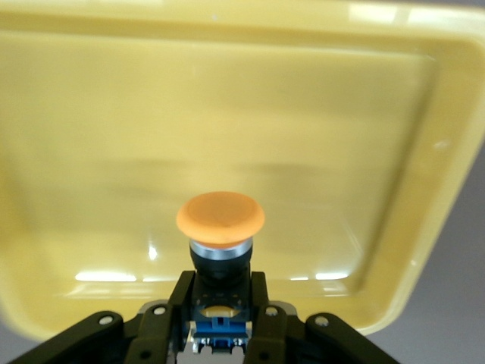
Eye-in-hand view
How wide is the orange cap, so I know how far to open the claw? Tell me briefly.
That'd be about 3.8 cm.

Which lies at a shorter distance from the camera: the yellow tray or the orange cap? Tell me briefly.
The orange cap is closer to the camera.

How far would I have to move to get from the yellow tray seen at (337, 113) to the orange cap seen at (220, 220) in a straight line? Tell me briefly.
About 12.2 cm, straight-line.

